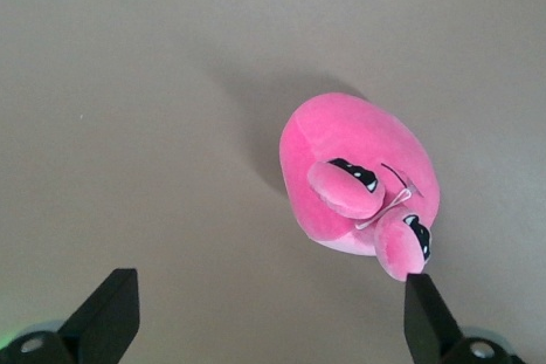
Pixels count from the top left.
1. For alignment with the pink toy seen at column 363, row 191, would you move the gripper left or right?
It's right for the pink toy seen at column 363, row 191.
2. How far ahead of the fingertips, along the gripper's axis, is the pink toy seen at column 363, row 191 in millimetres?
Roughly 175 millimetres.
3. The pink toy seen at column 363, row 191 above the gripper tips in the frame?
Yes.
